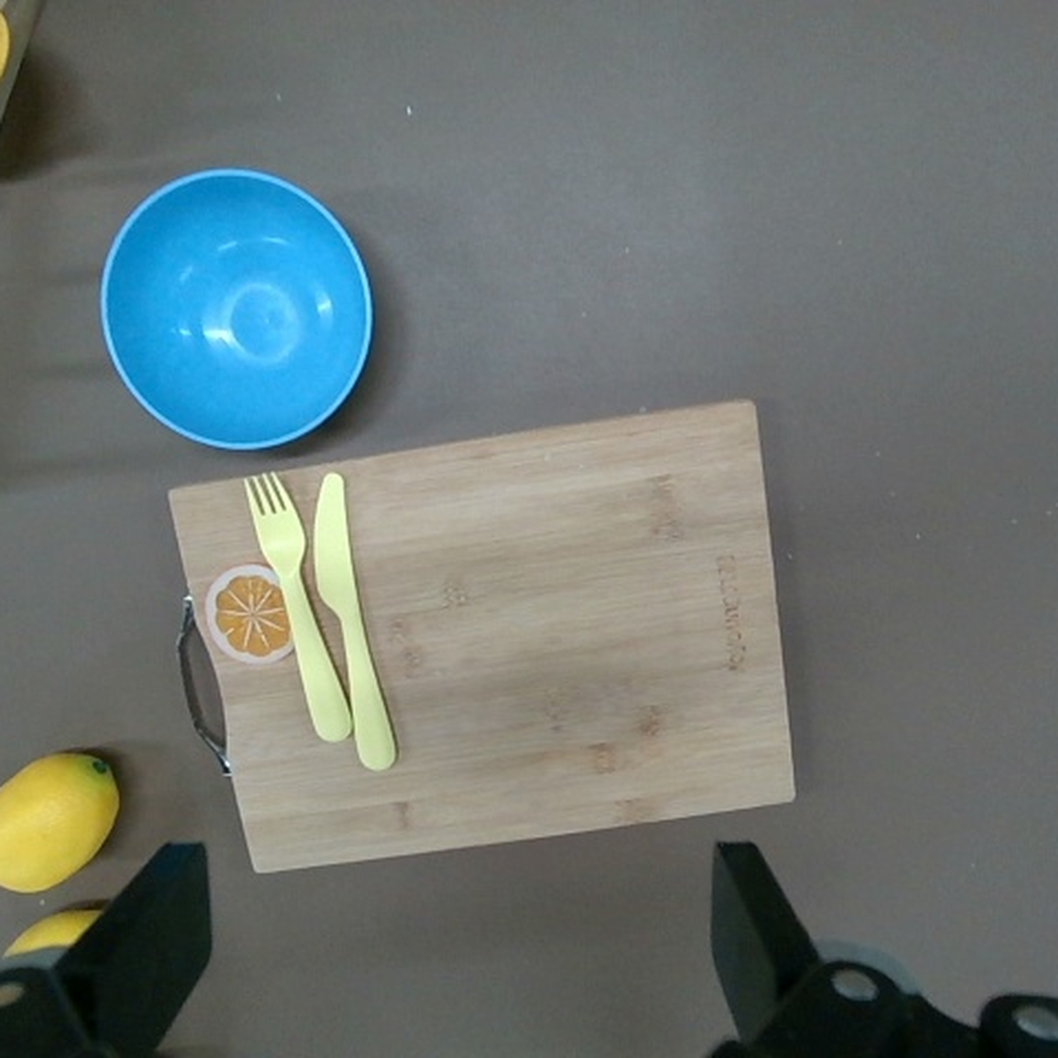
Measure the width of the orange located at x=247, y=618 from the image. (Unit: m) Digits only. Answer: 0.05
